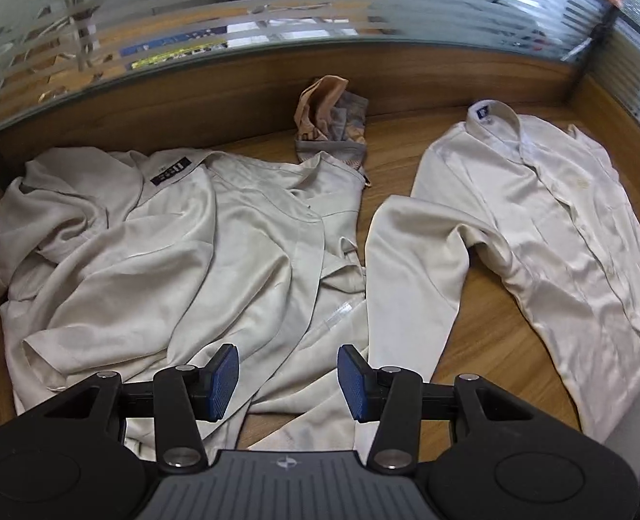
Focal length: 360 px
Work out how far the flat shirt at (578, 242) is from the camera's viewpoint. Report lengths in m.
0.495 m.

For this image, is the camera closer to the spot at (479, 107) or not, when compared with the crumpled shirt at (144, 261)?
No.

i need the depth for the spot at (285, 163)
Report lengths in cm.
45.9 cm.

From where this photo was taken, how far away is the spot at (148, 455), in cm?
25.0 cm.

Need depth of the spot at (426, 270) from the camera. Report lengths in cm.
41.9 cm.

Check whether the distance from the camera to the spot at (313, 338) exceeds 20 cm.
Yes.

